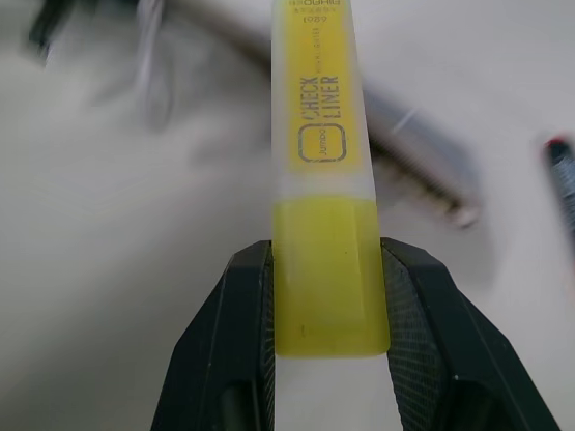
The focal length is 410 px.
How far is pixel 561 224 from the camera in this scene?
0.266 meters

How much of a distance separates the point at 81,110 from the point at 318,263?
0.264m

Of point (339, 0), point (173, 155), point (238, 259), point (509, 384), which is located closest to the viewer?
point (509, 384)

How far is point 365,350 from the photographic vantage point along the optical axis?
82 mm

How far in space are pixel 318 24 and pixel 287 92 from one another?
0.027 m

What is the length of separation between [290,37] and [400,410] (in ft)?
0.328

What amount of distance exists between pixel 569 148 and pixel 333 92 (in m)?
0.256

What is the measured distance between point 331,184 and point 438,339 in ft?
0.148

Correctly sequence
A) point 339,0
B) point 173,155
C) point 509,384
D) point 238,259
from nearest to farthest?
1. point 509,384
2. point 238,259
3. point 339,0
4. point 173,155

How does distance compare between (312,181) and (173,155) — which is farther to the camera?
(173,155)

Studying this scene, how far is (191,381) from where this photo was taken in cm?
6.0

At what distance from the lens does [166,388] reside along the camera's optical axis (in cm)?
6.0

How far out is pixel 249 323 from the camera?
6.6 cm

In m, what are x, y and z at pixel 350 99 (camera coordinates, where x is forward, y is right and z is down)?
(0.109, 0.017, -0.031)

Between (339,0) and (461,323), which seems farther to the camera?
(339,0)

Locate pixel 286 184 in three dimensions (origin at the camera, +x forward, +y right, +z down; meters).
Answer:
(0.098, 0.000, -0.007)

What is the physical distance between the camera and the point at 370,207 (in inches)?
3.76

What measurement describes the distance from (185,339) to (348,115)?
6.9 cm

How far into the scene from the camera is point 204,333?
6.5 centimetres

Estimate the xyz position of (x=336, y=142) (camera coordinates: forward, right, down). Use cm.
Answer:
(10.2, 1.2, -1.8)

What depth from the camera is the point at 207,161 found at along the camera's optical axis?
26.9 cm

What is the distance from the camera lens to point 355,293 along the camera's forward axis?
0.086 meters

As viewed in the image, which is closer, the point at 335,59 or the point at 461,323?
the point at 461,323
